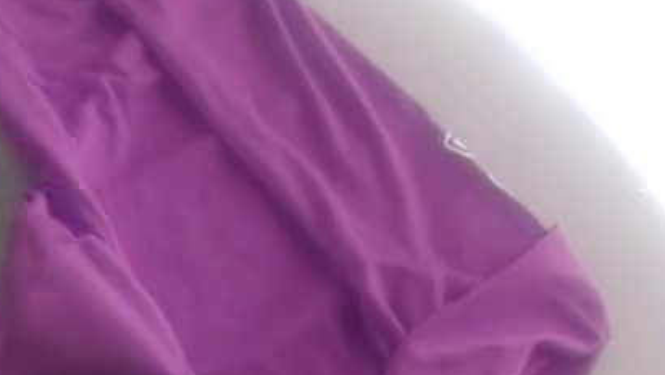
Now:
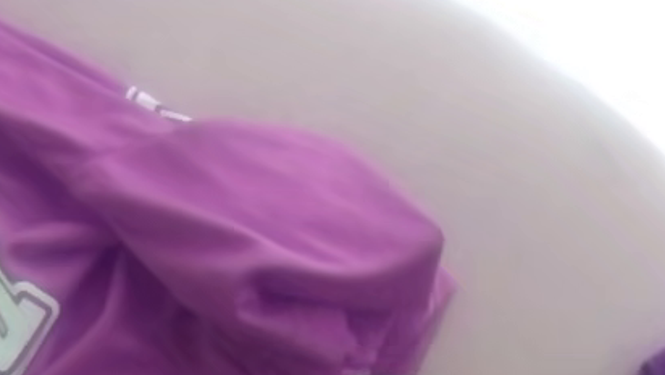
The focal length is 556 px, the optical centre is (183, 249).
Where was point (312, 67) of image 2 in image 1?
[547, 172]
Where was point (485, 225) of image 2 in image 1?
[627, 309]
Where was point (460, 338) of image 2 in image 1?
[607, 372]
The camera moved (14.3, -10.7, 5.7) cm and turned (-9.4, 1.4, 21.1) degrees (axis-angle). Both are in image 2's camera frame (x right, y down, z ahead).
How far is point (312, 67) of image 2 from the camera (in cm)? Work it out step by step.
In image 1: (547, 172)
Lens distortion: too large to triangulate
Depth ≈ 26.6 cm
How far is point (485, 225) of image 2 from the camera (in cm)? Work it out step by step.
In image 1: (627, 309)
Lens distortion: too large to triangulate
Depth ≈ 23.6 cm
